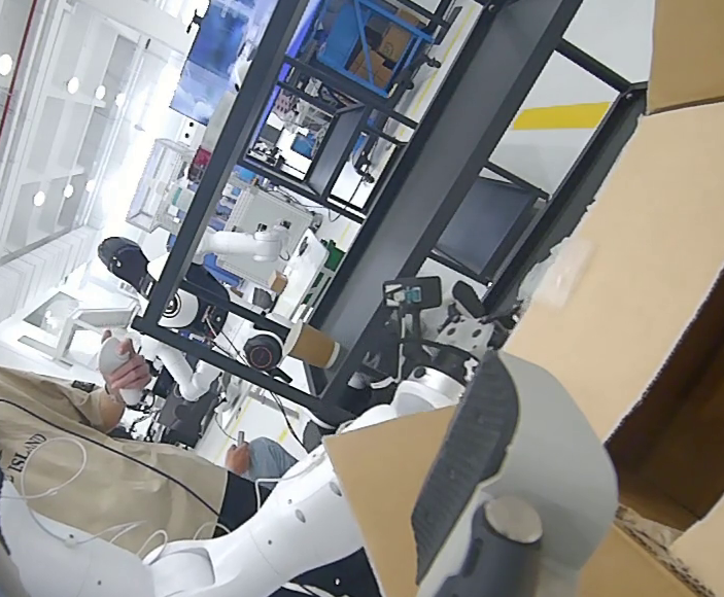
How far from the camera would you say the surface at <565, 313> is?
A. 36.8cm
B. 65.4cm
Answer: A. 36.8cm
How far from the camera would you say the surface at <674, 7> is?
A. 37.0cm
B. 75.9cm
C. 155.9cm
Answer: A. 37.0cm
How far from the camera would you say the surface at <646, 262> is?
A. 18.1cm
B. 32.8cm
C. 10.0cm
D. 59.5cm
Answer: B. 32.8cm
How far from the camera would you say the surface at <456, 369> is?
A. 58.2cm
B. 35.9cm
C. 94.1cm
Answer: A. 58.2cm
